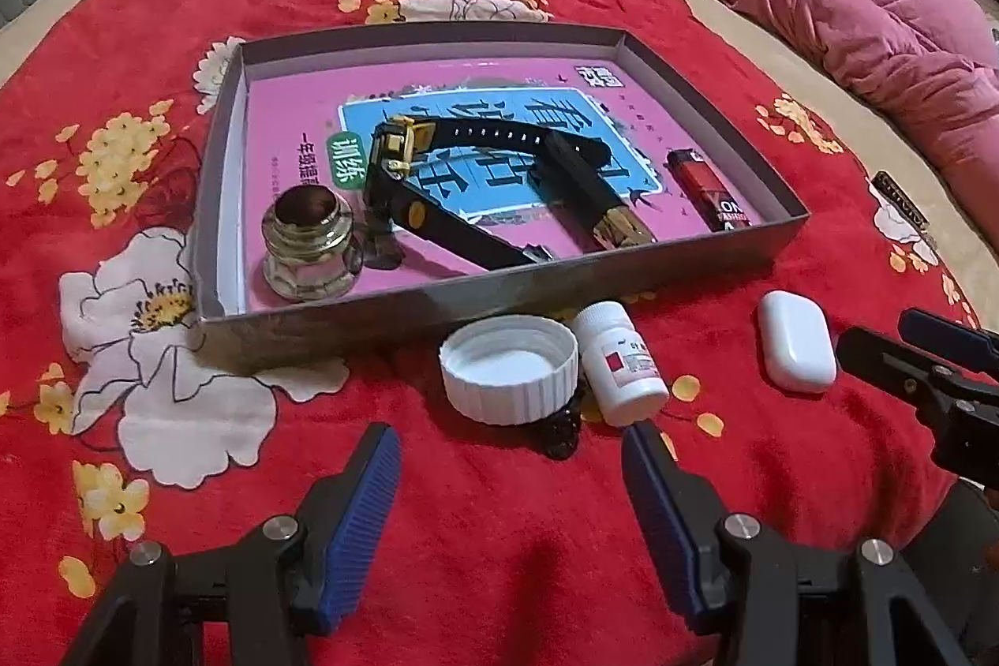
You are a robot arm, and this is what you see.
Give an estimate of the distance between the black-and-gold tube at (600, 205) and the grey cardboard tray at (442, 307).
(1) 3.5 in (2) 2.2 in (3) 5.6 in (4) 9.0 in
1
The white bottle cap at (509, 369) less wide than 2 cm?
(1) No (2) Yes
1
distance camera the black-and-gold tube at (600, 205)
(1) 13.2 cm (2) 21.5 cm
2
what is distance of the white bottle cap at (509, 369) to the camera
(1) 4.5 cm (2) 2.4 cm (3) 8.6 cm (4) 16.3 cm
4
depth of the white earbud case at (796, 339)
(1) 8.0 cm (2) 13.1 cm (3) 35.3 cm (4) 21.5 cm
4
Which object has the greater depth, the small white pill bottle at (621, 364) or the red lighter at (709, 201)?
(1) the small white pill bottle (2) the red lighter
2
